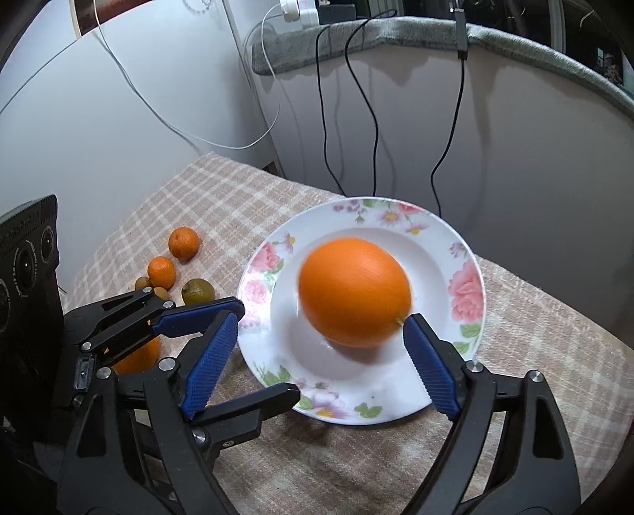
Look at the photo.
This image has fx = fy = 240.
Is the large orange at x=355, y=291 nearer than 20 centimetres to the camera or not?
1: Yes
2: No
1
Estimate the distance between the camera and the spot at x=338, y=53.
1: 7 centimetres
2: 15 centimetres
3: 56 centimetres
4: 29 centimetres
4
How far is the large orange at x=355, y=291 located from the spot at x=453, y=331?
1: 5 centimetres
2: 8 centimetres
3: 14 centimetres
2
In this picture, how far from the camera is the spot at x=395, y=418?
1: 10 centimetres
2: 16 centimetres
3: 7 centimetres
1
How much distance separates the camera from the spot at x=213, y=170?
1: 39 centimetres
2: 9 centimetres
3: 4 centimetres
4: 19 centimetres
1
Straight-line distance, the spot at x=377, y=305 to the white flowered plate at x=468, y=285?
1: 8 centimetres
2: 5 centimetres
1
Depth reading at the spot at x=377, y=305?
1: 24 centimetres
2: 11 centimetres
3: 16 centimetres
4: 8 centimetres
2
